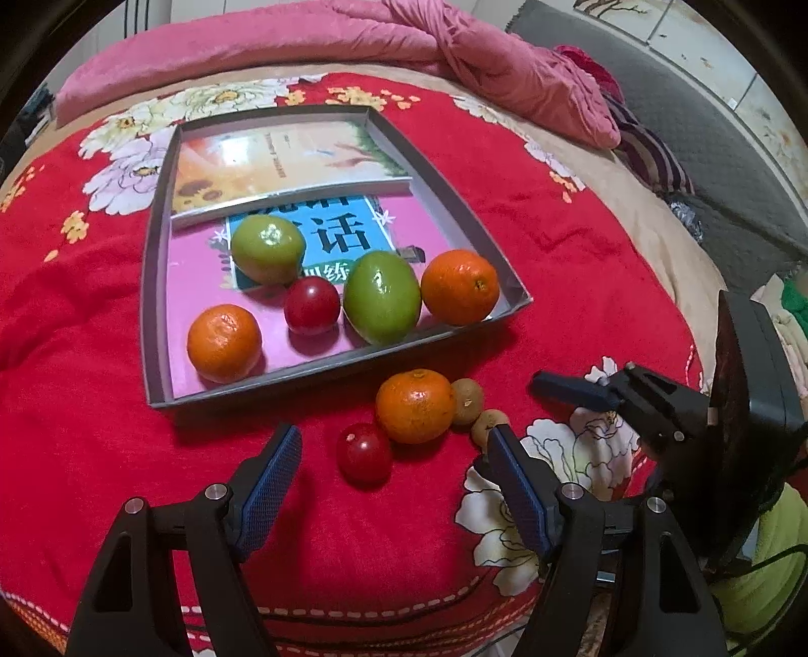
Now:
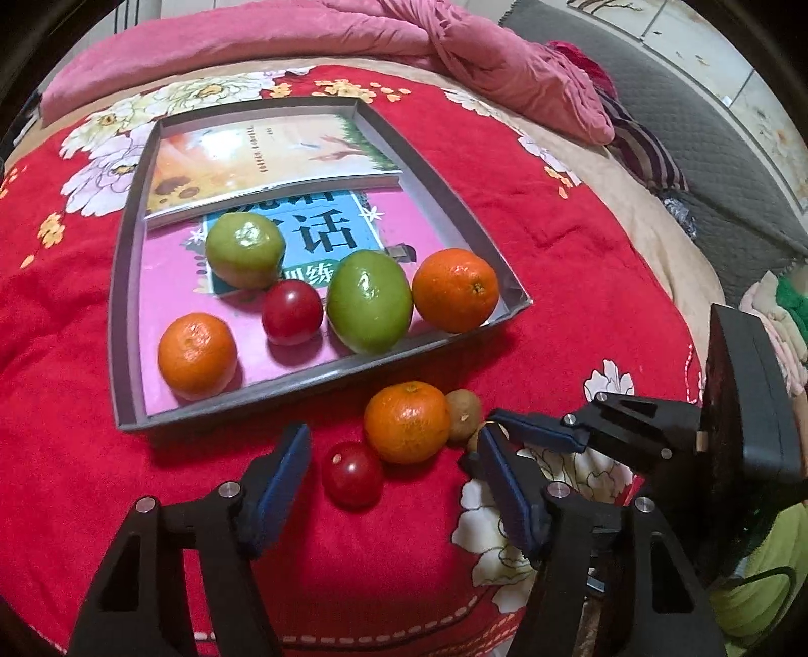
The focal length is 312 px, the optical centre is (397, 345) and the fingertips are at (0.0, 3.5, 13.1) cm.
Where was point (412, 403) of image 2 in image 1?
[419, 387]
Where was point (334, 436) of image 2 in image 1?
[348, 417]
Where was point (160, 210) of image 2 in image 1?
[185, 211]
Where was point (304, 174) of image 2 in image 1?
[320, 180]
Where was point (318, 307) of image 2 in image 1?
[336, 302]
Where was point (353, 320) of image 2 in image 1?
[367, 314]
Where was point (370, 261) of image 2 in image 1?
[383, 261]
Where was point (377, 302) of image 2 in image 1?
[389, 298]
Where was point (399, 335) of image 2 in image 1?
[409, 328]
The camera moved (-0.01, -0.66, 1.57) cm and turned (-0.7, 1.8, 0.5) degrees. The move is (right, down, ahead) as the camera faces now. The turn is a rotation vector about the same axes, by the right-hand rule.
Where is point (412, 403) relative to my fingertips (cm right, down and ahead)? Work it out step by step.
Match in image 1: (419, 387)
Lens distortion: small
With the camera's turn undone = (419, 387) rotated by (0.7, -1.8, -0.5) degrees = (409, 383)
Shift in y = 383 - 403 = -20 px
Pixels from centre = 383 - 345 = 38 px
Depth = (focal length × move down - pixels from centre × move ahead) / shift = (312 × (-0.66) - 38 × 1.57) / (-20) = (-205.92 - 59.66) / (-20) = -265.58 / (-20) = 13.3 cm
Right of the camera = (x - centre x) × depth / focal length = (412 - 397) × 13.3 / 312 = 0.6 cm
Down from the camera = (y - centre y) × depth / focal length = (403 - 345) × 13.3 / 312 = 2.5 cm
From the fingertips = (right, down, depth) - fingertips = (0.6, 2.5, 13.3) - (0.0, 3.5, 13.1) = (0.6, -1.0, 0.2) cm
Would closing now pinch that exact spot? yes
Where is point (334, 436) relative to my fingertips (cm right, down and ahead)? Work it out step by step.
Match in image 1: (348, 417)
Lens distortion: small
With the camera's turn undone = (348, 417) rotated by (0.7, -1.8, -0.5) degrees = (339, 414)
Shift in y = 414 - 436 = -22 px
Pixels from centre = 414 - 345 = 69 px
Depth = (focal length × move down - pixels from centre × move ahead) / shift = (312 × (-0.66) - 69 × 1.57) / (-22) = (-205.92 - 108.33) / (-22) = -314.25 / (-22) = 14.3 cm
Right of the camera ≈ -3.0 cm
Down from the camera ≈ 4.3 cm
From the fingertips = (right, down, depth) - fingertips = (-3.0, 4.3, 14.3) - (0.0, 3.5, 13.1) = (-3.0, 0.8, 1.2) cm
Would closing now pinch that exact spot? maybe
